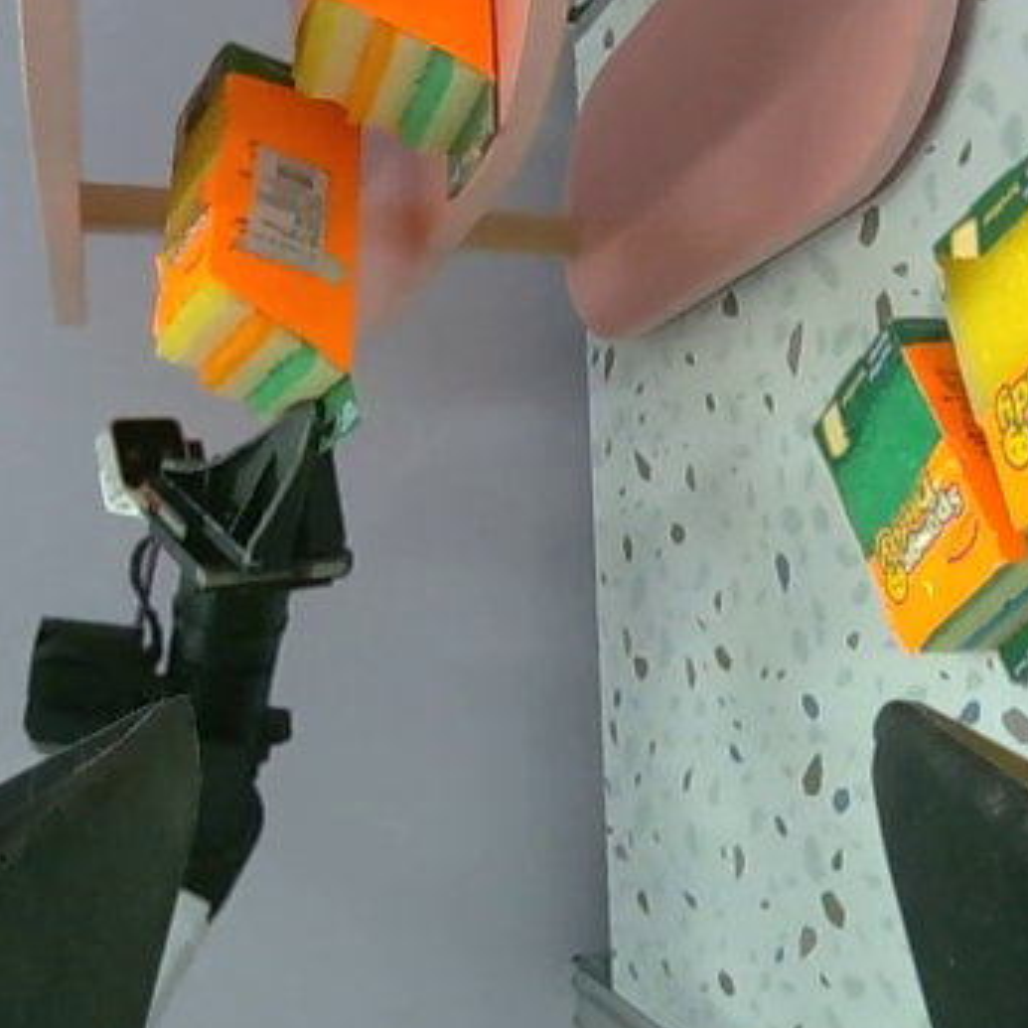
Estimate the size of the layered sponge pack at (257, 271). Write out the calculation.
Actual span ≈ 14.5 cm
Endpoints: (251, 405), (268, 57)
Span in the image = √((268 − 251)² + (405 − 57)²) = 348 px
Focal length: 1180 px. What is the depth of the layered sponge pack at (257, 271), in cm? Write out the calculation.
Distance = focal length × actual span ÷ span in the image = 1180 × 14.5 ÷ 348 = 49.2 cm
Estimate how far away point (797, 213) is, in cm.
55.3
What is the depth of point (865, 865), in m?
0.566
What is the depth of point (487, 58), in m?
0.438
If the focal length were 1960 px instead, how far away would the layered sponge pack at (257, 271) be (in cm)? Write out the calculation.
Distance = focal length × actual span ÷ span in the image = 1960 × 14.5 ÷ 348 = 81.7 cm
